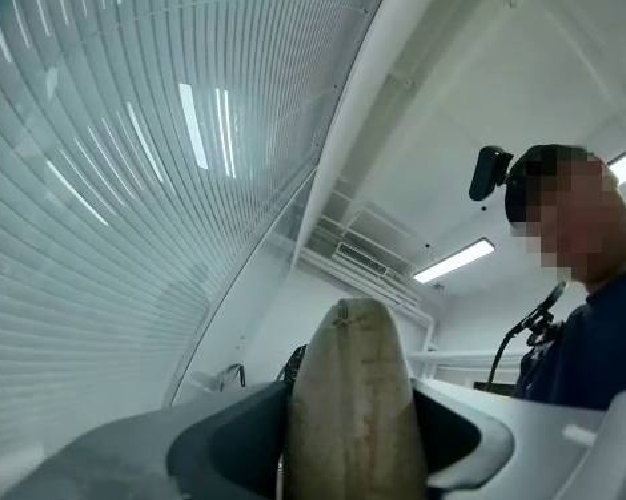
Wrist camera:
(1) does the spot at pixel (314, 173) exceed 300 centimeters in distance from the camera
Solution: no
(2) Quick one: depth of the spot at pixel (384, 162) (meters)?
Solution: about 2.454 meters
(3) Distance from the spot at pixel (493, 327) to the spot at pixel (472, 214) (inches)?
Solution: about 72.5 inches
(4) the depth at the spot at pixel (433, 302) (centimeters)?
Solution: about 354.6 centimeters
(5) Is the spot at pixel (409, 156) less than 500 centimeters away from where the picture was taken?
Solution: yes
